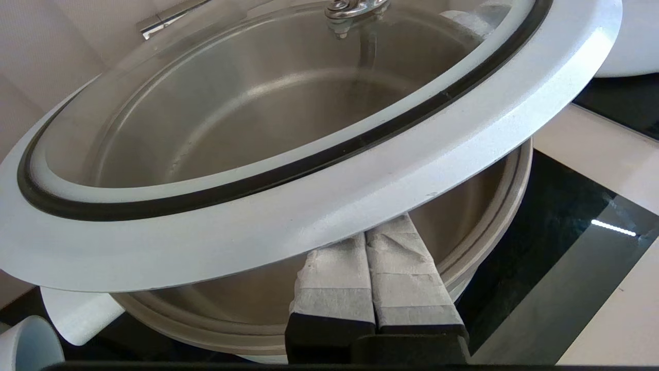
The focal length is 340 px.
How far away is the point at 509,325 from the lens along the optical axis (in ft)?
0.822

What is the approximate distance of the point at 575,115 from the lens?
35.7 centimetres

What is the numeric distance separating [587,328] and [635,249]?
3.26 inches

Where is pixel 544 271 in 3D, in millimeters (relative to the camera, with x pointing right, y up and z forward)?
(173, -65, 269)

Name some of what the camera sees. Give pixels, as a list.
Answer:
- lid [361, 174]

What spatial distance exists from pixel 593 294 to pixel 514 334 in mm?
70

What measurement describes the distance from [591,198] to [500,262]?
10.7 cm

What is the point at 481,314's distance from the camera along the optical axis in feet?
0.855

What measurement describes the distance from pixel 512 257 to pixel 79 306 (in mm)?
318

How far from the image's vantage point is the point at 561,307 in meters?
0.251

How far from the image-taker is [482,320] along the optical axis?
258 mm

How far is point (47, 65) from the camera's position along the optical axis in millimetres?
323

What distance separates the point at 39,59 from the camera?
1.042ft

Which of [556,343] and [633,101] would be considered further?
[633,101]

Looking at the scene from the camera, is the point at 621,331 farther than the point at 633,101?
No

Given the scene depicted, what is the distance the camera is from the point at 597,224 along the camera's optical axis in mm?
284

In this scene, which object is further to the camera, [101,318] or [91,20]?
[91,20]

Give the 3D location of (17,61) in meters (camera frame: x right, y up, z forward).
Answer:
(-0.291, 0.121, 0.310)
